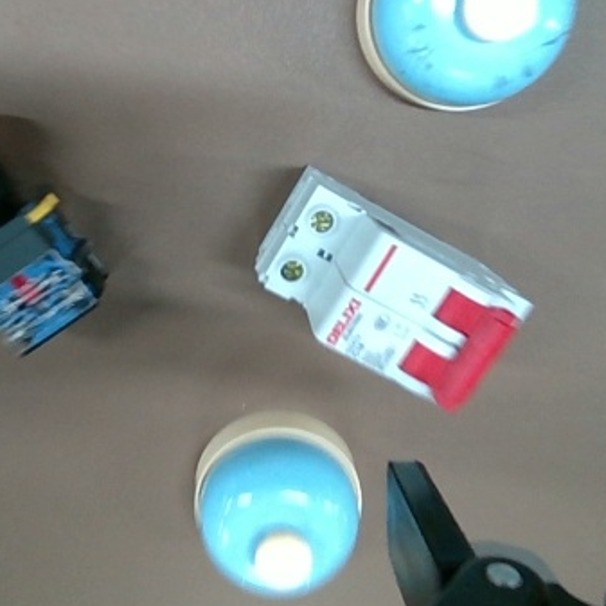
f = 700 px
Prompt: Can you estimate how wide the blue bell actually is?
Response: 2.4 inches

Prompt: What is the depth value of the blue bell?
Response: 9.4 inches

Prompt: What's the depth of the circuit breaker in this frame?
Response: 7.4 inches

Prompt: dist the circuit breaker at (x=394, y=310) to the blue bell at (x=277, y=502)?
Response: 3.6 inches

